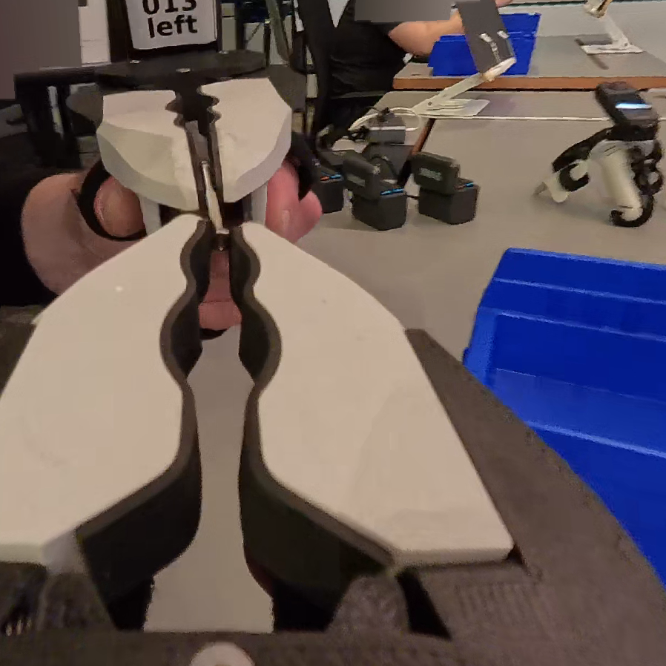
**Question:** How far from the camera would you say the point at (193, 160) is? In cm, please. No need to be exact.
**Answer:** 15 cm.

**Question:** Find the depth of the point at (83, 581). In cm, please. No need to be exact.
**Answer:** 6 cm.

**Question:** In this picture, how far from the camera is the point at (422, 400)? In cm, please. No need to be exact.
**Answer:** 9 cm.

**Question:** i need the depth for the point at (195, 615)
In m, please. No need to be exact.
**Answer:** 0.32 m.

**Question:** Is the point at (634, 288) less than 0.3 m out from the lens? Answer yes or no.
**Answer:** No.

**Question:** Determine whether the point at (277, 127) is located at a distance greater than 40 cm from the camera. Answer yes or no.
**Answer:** No.

